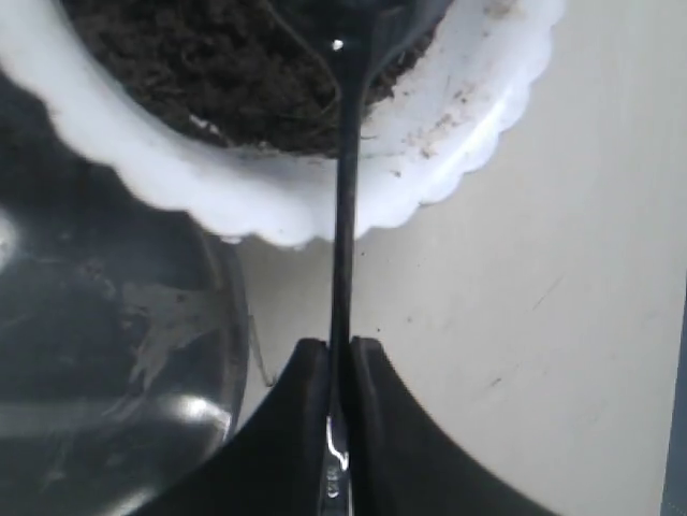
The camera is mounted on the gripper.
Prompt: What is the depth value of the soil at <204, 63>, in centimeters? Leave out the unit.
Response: 12.8

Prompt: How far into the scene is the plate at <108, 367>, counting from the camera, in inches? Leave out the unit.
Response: 7.3

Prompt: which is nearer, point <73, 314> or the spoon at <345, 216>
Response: spoon at <345, 216>

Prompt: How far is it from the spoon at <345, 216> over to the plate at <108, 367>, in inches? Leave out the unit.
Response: 4.8

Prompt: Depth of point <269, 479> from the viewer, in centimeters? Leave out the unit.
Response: 6.6

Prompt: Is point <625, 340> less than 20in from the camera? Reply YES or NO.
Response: YES

